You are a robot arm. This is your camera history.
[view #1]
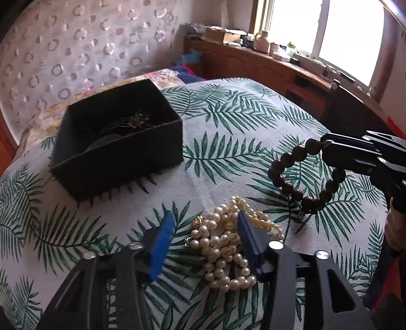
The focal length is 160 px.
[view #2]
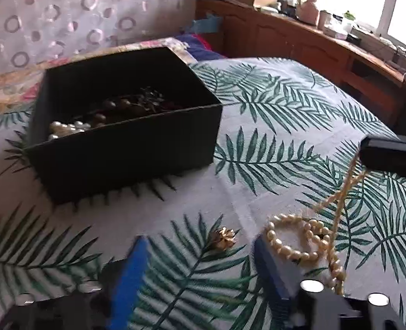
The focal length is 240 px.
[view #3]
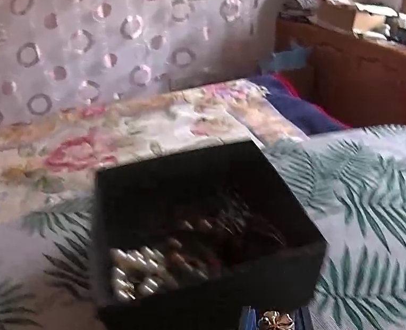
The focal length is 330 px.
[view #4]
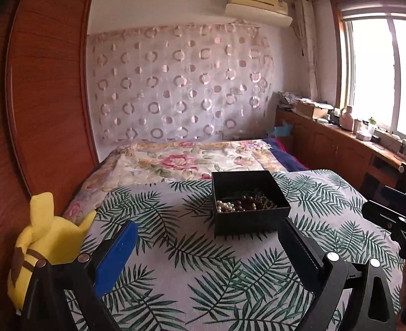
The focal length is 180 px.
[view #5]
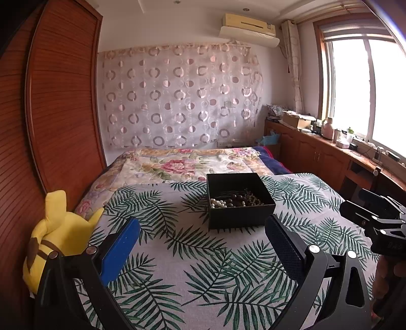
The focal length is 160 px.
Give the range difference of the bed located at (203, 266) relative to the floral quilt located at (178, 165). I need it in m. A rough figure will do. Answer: -1.03 meters
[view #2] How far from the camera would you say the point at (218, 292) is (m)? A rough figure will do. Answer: 0.12 meters
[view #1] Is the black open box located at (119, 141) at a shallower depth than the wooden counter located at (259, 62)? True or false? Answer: true
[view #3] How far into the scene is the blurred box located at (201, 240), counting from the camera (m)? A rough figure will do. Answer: 0.22 meters
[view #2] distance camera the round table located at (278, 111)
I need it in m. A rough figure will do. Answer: 0.26 meters
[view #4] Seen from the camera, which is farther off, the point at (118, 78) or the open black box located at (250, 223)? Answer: the point at (118, 78)
